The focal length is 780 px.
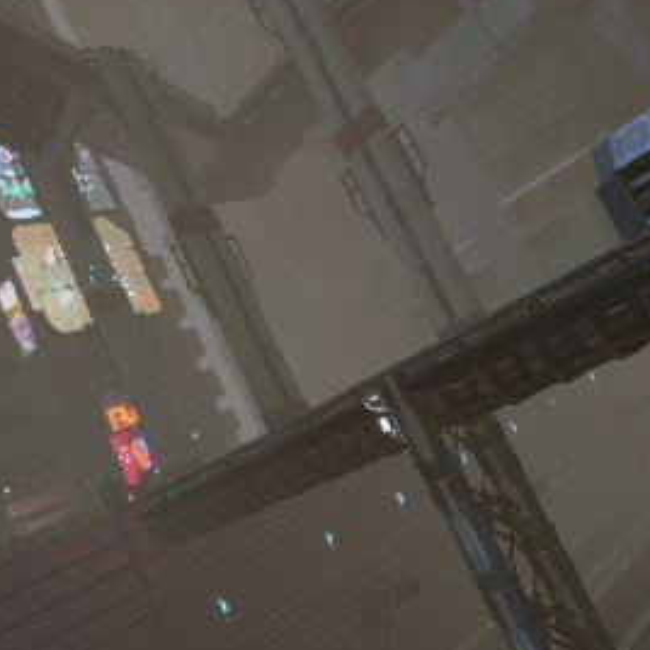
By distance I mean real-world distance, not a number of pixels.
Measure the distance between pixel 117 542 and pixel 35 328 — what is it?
16942mm

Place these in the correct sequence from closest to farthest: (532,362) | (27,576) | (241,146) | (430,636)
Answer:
(532,362) → (27,576) → (430,636) → (241,146)

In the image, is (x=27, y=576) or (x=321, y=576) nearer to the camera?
(x=27, y=576)

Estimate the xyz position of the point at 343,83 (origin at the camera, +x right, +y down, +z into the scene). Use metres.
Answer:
(0.51, -9.52, 31.55)

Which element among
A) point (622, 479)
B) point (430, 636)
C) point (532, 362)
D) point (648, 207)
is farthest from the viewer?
point (622, 479)

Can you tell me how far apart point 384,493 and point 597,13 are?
986 inches

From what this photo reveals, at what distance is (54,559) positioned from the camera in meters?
24.9

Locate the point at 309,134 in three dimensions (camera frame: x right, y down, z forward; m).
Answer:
(-1.45, -13.07, 54.62)

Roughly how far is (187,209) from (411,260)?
931cm

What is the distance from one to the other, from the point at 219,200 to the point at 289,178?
22243 millimetres

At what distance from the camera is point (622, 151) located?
1521 centimetres

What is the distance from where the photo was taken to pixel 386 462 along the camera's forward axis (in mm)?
38211

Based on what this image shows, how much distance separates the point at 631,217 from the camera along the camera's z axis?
15025mm

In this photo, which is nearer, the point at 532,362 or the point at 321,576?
the point at 532,362

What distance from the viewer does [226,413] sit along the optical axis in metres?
50.2

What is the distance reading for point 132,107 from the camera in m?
32.3

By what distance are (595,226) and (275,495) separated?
79.5 ft

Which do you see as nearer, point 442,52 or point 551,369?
point 551,369

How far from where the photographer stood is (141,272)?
4613cm

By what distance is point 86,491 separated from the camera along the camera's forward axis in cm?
3963

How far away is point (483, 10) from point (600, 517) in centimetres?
2999

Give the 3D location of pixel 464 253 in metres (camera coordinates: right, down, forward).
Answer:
(8.17, -4.23, 48.81)

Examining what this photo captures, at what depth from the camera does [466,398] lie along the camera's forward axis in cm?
1879
